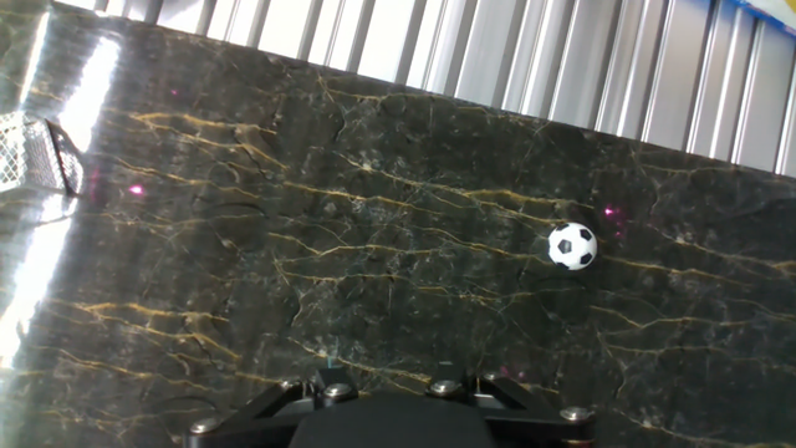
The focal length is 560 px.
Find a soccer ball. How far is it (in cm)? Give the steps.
Pixel: (573, 242)
Edge pixels: (549, 246), (596, 246)
Size in the image = 596 - 549 = 47 px
Physical size ~ 3.3 cm
Depth = focal length * physical size / size in the image = 560 * 3.3 / 47 = 39.3 cm
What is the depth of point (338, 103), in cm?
44.0
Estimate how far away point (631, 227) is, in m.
0.45
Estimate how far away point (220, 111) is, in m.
0.43
